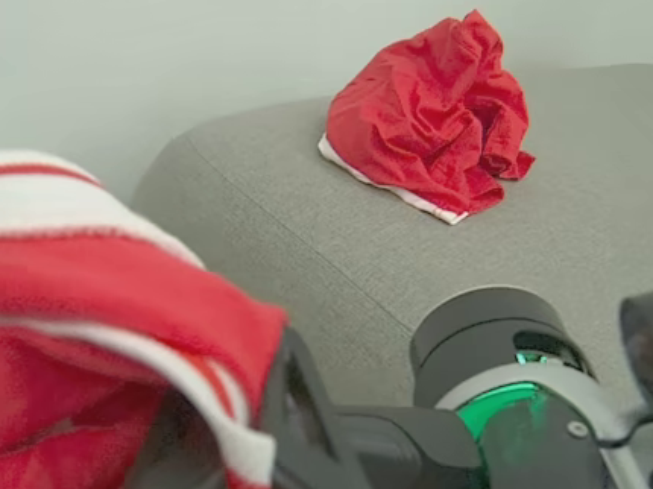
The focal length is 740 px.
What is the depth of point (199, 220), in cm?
59.7
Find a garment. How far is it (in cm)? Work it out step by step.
Position in the image: (427, 114)
Opposite edges: (374, 58), (498, 183)
Size in the image = sqrt((498 - 374)^2 + (183 - 58)^2) = 176 px
Actual size ≈ 14.3 cm
Depth = focal length * actual size / size in the image = 740 * 14.3 / 176 = 60.1 cm
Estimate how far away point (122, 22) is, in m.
0.715
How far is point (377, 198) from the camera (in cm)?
56.7
